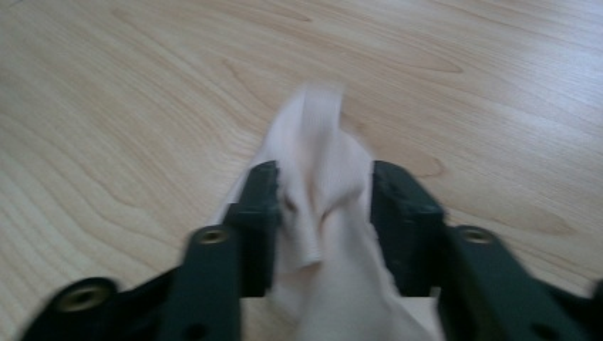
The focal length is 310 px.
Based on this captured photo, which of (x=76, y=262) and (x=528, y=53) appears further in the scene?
(x=528, y=53)

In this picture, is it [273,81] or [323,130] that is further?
[273,81]

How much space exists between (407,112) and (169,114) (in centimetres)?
12.7

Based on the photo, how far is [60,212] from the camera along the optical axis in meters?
0.146

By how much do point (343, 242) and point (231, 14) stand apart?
181 mm

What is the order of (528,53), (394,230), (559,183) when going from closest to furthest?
(394,230) → (559,183) → (528,53)

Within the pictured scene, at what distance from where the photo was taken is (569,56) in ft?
0.530

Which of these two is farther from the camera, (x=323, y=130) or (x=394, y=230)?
(x=323, y=130)

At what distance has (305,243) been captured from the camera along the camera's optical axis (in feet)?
0.345

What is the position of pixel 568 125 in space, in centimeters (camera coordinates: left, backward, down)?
(-12.2, -14.1, -2.0)

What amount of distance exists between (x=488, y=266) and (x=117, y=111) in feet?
0.628

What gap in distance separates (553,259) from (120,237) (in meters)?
0.175

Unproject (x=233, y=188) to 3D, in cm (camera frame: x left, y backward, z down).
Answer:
(3.1, -14.1, 0.8)

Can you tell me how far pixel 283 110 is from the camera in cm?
15.9

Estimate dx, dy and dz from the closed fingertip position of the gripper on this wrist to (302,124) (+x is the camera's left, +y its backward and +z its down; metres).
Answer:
(0.008, -0.036, -0.028)

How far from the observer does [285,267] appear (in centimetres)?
10.1

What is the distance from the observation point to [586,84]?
0.151 m

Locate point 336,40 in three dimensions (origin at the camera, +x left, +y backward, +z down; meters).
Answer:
(-0.021, -0.187, -0.079)

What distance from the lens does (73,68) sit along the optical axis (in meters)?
0.201

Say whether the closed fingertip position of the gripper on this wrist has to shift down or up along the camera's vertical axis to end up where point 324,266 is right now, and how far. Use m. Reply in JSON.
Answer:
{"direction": "down", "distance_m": 0.024}

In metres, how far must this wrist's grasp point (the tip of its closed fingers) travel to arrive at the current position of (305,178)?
0.017

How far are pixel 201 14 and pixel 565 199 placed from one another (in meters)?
0.234

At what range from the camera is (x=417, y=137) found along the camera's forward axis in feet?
0.479

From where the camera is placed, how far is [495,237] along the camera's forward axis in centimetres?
6.8

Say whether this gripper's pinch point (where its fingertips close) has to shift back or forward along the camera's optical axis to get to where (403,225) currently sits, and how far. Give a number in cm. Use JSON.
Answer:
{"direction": "back", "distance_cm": 3.8}

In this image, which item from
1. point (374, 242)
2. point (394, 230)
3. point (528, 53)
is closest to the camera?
point (394, 230)

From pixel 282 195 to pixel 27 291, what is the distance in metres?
0.114
